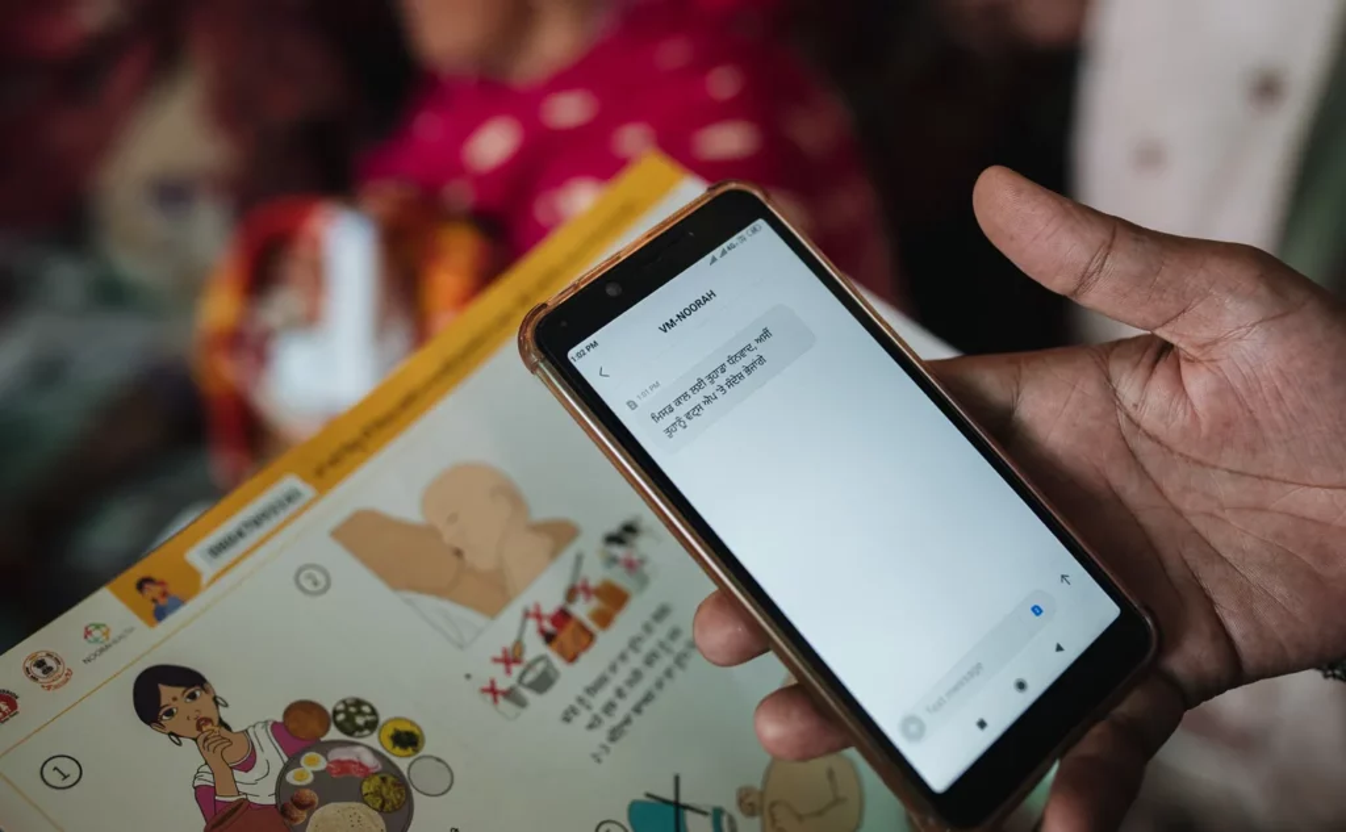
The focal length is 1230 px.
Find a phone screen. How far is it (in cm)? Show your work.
Pixel: (849, 498)
Edges: (660, 288), (1031, 705)
Size in pixels = √((1031 − 660)² + (705 − 288)²) = 558 px
True size ≈ 12.4 cm
Distance = focal length × true size ÷ size in pixels = 1230 × 12.4 ÷ 558 = 27.3 cm
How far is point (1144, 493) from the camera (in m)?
0.295
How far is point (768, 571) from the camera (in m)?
0.266
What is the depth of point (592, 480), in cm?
30.4
